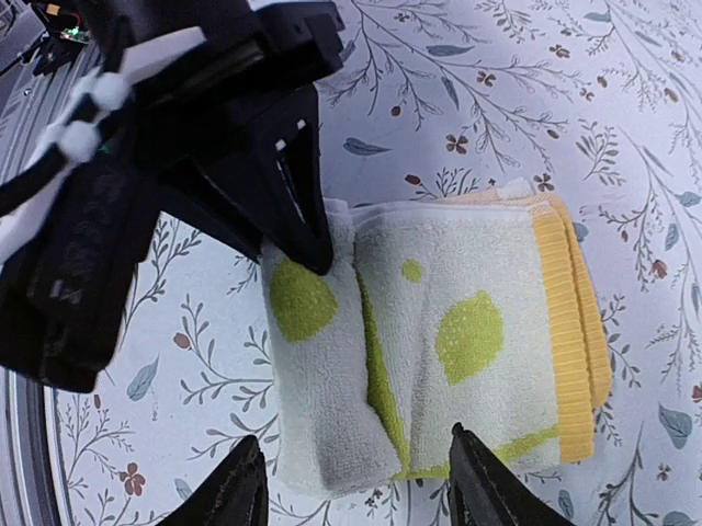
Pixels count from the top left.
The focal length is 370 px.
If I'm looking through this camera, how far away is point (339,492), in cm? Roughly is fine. That's 11 cm.
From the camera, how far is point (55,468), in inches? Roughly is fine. It's roughly 6 in from the lens.
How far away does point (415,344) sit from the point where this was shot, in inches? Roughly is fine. The depth is 6 in.
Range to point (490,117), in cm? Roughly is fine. The depth is 20 cm.
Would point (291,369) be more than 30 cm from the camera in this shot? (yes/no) No.
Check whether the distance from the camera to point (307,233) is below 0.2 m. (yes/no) Yes.
